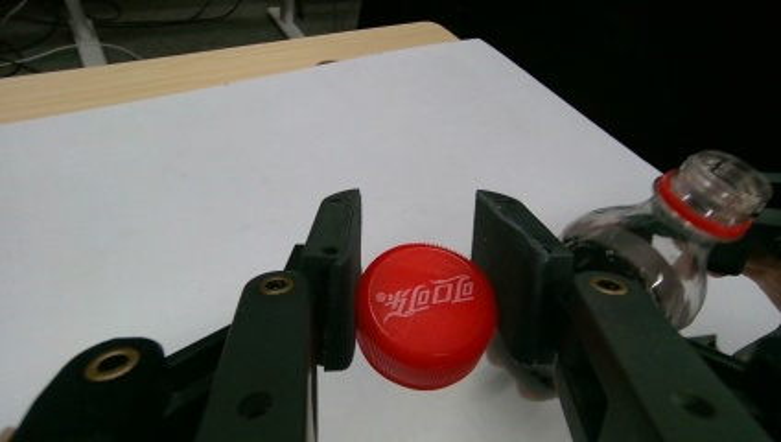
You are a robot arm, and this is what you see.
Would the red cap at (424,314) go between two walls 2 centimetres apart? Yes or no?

no

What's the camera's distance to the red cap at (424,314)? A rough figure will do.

I'd say 9 centimetres.

